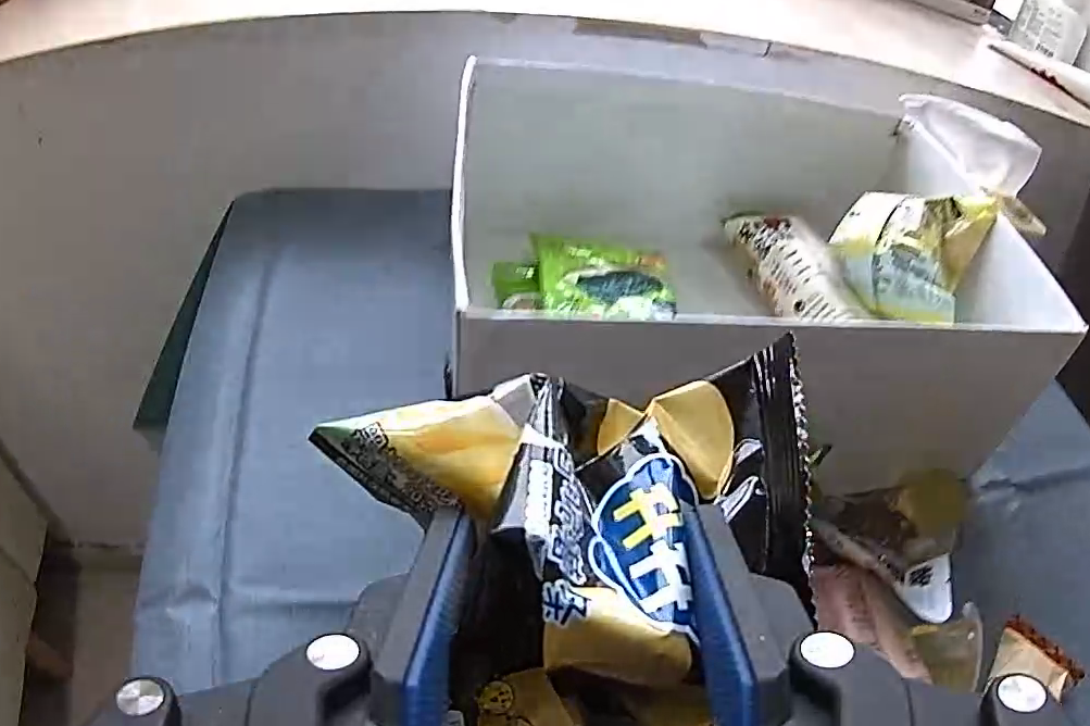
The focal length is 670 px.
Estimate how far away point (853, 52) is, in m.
0.452
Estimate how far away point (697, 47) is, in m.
0.420
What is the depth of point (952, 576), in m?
0.293
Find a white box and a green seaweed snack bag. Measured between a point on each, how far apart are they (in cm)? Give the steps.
White box: at (643, 160), depth ≈ 39.2 cm
Green seaweed snack bag: at (583, 278), depth ≈ 36.0 cm
Gap in the image plane ≈ 8.5 cm
Depth gap = 39.2 − 36.0 = 3.2 cm
Total distance = √(gap in the image plane² + depth gap²) = √(8.5² + 3.2²) = 9.1 cm
